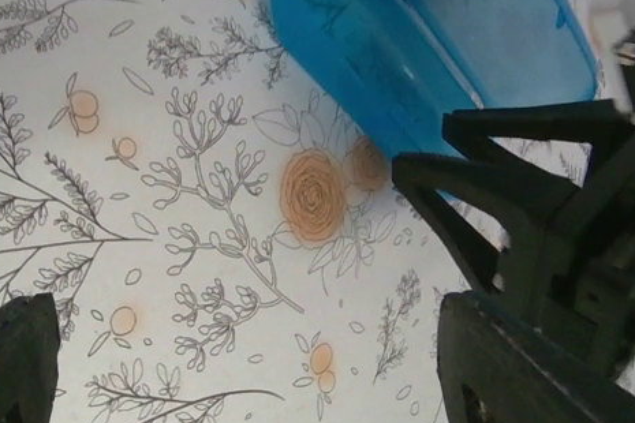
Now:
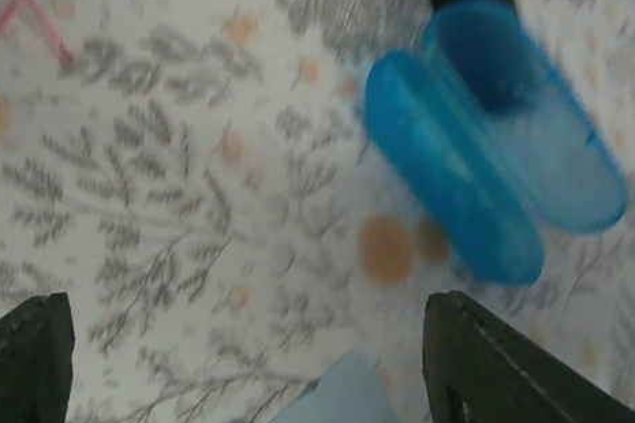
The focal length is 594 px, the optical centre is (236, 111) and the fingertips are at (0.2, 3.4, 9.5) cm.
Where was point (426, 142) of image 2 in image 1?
[353, 41]
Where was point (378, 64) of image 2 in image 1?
out of view
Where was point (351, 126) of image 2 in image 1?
[256, 35]
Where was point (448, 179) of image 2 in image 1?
[384, 86]
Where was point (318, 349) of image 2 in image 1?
[243, 348]
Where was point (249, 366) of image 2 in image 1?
[154, 403]
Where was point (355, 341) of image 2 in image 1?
[290, 319]
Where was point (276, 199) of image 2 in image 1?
[162, 167]
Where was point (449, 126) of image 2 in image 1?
[381, 13]
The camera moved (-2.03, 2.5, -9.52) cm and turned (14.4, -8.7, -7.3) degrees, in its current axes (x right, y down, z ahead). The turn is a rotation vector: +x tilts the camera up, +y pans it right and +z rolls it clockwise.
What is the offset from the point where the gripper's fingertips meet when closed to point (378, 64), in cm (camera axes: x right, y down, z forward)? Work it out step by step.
Same point in image 1: out of view, so can't triangulate
Depth ≈ 33.0 cm
Right of the camera = (x - centre x) * depth / focal length = (378 - 236) * 33.0 / 594 = 7.9 cm
Down from the camera = (y - centre y) * depth / focal length = (64 - 111) * 33.0 / 594 = -2.6 cm
From the fingertips = (right, down, depth) - fingertips = (7.9, -2.6, 33.0) - (0.2, 3.4, 9.5) = (7.7, -6.0, 23.5) cm
Between the fingers? no
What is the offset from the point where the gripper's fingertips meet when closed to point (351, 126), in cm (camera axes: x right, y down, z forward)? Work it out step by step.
Same point in image 1: (256, 35)
Lens distortion: small
Without the rotation = (256, 35) rotated by (-14.4, 8.7, 7.3) degrees = (348, 194)
Disparity in y = 194 - 126 = 68 px
Pixels from centre = 194 - 111 = 83 px
Depth = (focal length * move down - pixels from centre * move ahead) / disparity = (594 * 2.5 - 83 * (-9.52)) / 68 = (1485 - (-790.16)) / 68 = 2275.16 / 68 = 33.5 cm
Right of the camera = (x - centre x) * depth / focal length = (351 - 236) * 33.5 / 594 = 6.5 cm
Down from the camera = (y - centre y) * depth / focal length = (126 - 111) * 33.5 / 594 = 0.8 cm
From the fingertips = (right, down, depth) - fingertips = (6.5, 0.8, 33.5) - (0.2, 3.4, 9.5) = (6.3, -2.6, 24.0) cm
Between the fingers? no
